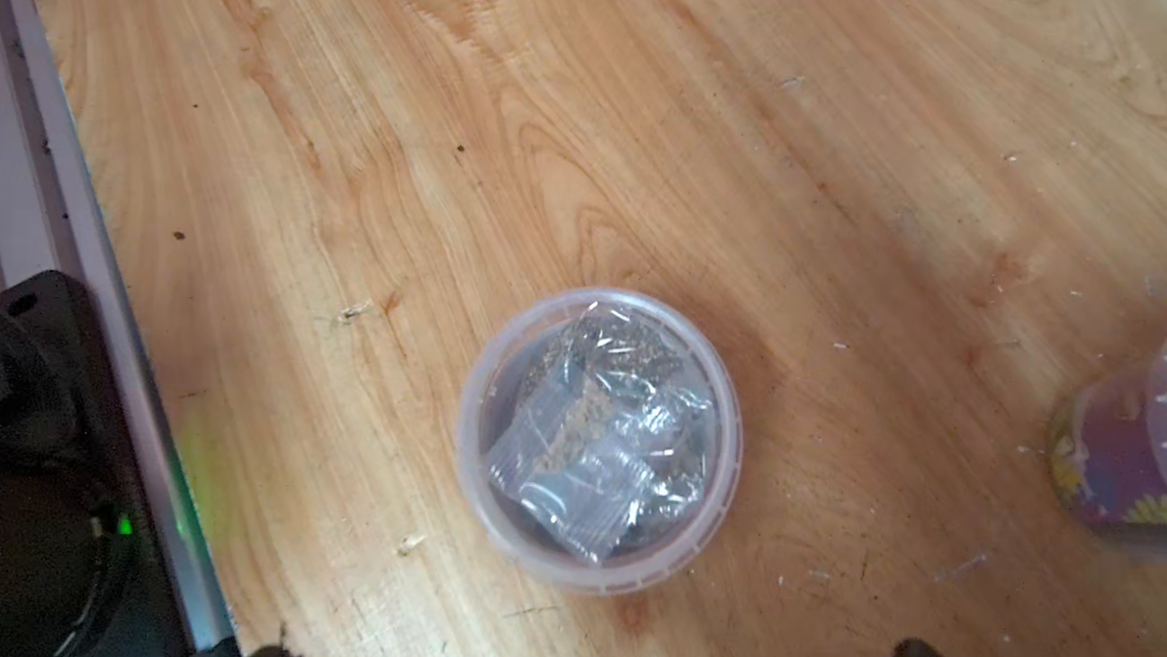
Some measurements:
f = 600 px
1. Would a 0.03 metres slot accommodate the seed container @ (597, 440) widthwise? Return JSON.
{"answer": false}
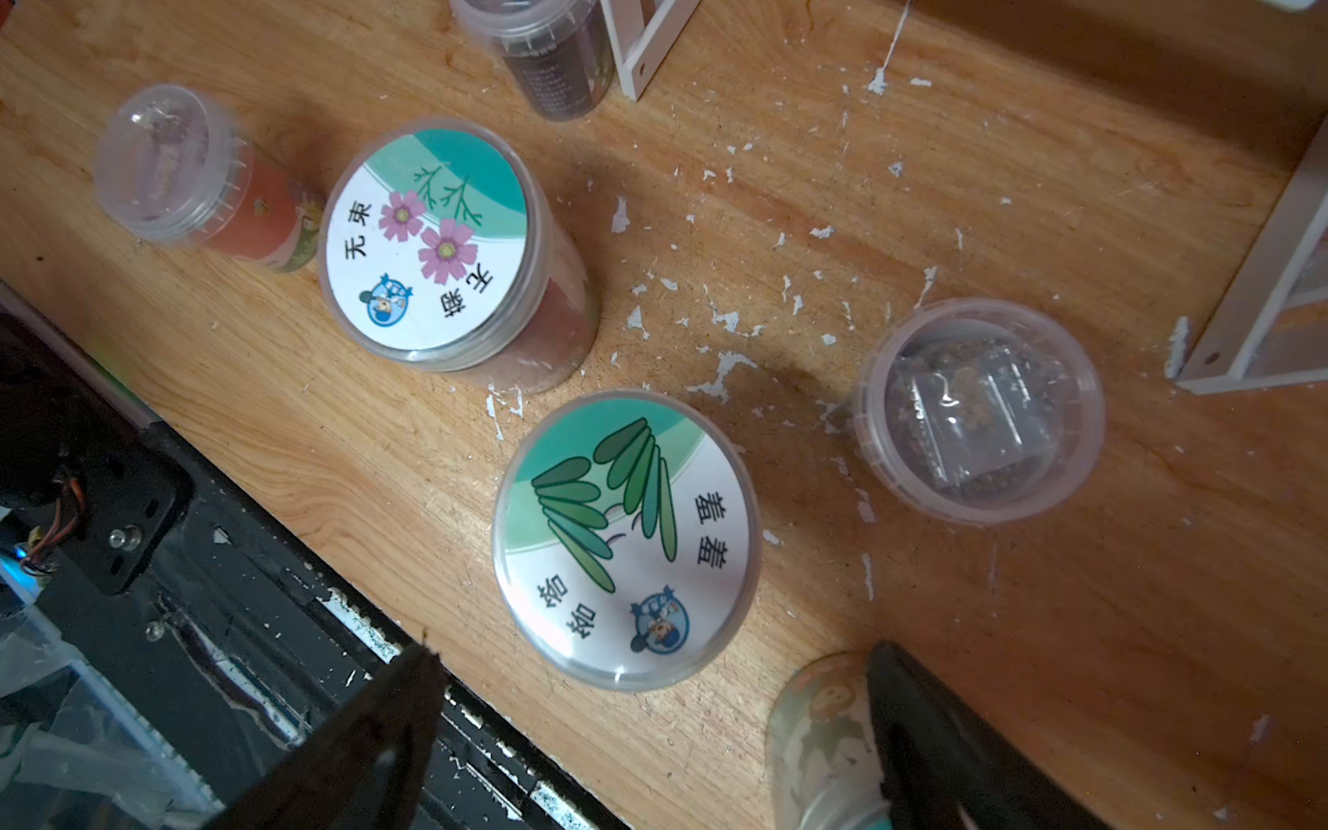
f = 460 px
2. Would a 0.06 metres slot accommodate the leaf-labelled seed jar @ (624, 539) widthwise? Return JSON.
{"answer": false}
